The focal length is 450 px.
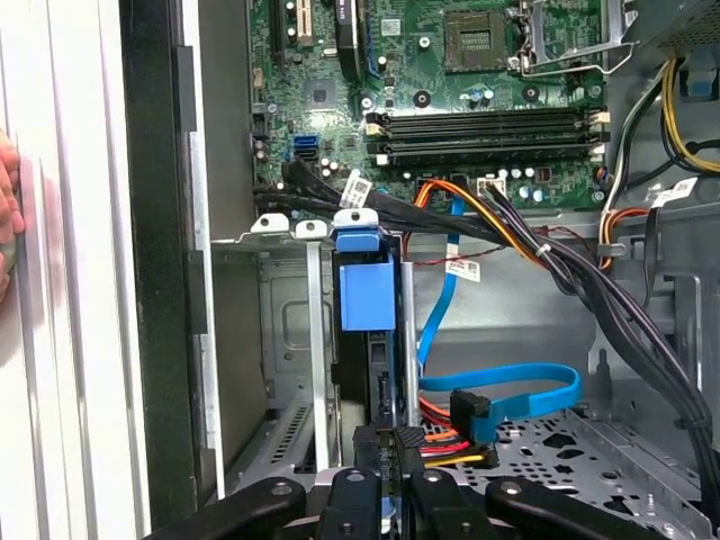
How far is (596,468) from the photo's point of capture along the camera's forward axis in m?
0.243

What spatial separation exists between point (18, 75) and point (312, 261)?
0.332 m

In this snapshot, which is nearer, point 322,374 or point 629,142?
point 322,374

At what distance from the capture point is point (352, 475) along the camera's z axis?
112 millimetres

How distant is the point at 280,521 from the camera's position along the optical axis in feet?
0.330

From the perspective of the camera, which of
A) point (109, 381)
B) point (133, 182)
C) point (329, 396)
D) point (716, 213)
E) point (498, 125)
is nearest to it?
point (133, 182)

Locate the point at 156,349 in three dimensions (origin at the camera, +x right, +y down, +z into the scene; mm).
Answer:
(-74, 27, 164)

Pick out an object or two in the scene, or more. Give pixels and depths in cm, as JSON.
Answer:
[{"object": "disk", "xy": [367, 295], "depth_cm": 17.7}, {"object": "drive cage", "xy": [295, 338], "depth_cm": 33.5}]

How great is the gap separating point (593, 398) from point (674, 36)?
242 mm

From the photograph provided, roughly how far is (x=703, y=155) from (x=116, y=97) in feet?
1.429

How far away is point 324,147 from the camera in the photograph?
1.026 ft

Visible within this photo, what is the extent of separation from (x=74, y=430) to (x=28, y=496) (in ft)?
0.221

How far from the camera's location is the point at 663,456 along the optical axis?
0.253 m

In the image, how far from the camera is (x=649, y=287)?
0.241 meters

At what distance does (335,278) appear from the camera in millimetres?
179

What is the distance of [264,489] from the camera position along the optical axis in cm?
10.8

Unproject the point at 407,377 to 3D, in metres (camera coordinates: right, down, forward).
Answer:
(0.021, 0.043, 0.188)
